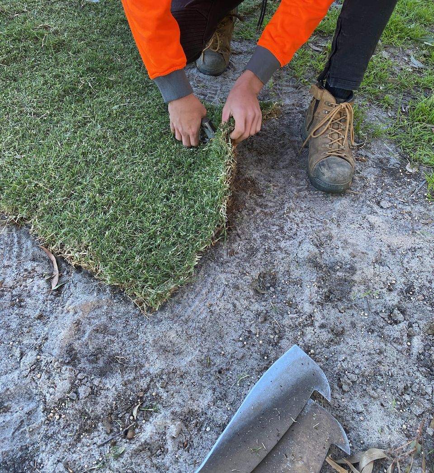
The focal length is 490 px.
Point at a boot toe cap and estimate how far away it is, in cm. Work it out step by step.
Pixel: (332, 175)
Edges: (309, 177), (353, 172)
Apparent size = √((353 - 309)² + (177 - 172)²) = 44 px
Actual size ≈ 10.9 cm
Depth = focal length × actual size / apparent size = 490 × 10.9 / 44 = 121.4 cm
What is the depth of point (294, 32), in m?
1.116
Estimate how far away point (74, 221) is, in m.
1.090
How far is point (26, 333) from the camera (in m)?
0.986
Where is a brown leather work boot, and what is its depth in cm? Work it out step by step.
Pixel: (329, 142)
Edges: (325, 89), (332, 192)
Apparent size = √((332 - 325)² + (192 - 89)²) = 103 px
Actual size ≈ 26.1 cm
Depth = focal length × actual size / apparent size = 490 × 26.1 / 103 = 124.2 cm
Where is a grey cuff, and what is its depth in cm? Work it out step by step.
Pixel: (174, 85)
Edges: (158, 86), (190, 85)
Apparent size = √((190 - 158)² + (86 - 85)²) = 32 px
Actual size ≈ 7.5 cm
Depth = focal length × actual size / apparent size = 490 × 7.5 / 32 = 114.8 cm
